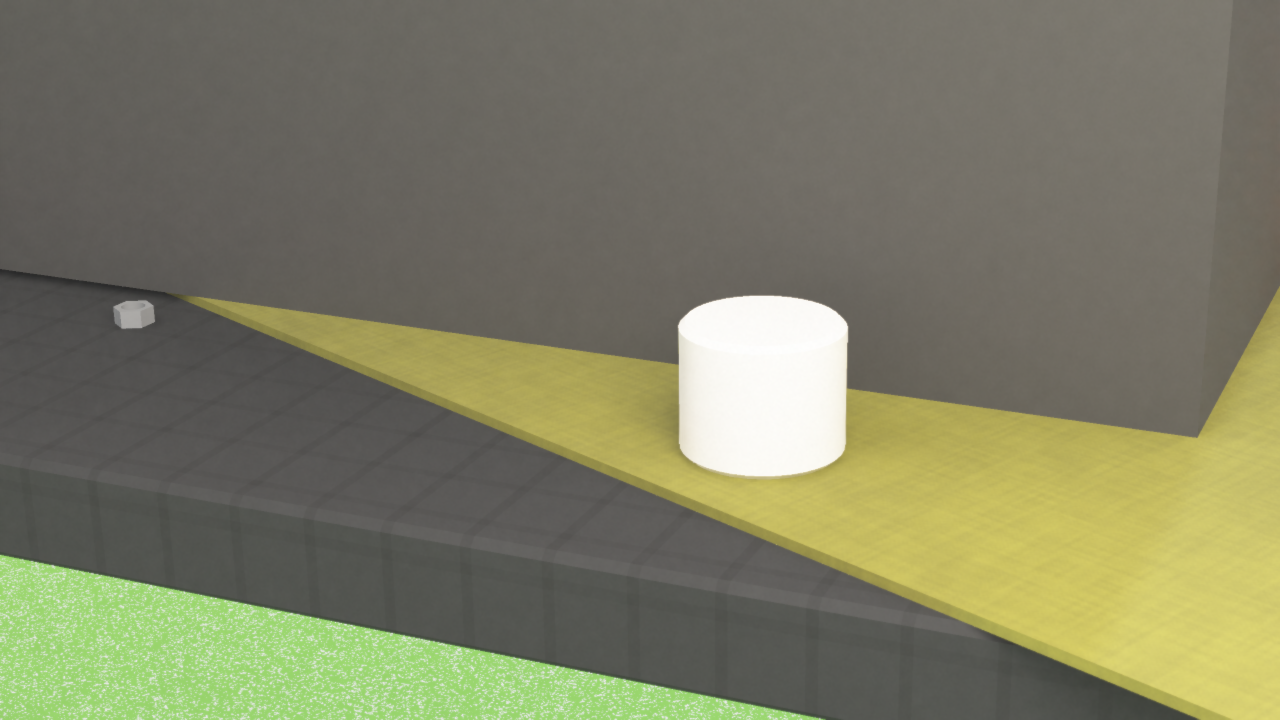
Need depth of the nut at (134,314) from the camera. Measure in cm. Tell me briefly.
The camera is 57.3 centimetres from the nut at (134,314).

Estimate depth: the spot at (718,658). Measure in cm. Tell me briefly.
It's roughly 42.4 centimetres from the lens.

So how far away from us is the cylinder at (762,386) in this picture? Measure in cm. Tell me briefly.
Approximately 45.3 centimetres.

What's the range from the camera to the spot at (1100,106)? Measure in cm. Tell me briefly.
Around 46.6 centimetres.

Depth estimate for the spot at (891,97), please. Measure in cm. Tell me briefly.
48.6 centimetres or so.

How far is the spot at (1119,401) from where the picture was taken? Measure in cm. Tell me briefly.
Its depth is about 48.6 centimetres.

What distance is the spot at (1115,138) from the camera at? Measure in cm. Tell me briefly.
It's 46.6 centimetres away.

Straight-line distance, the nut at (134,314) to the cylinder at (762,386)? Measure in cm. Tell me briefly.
approx 20.6 centimetres

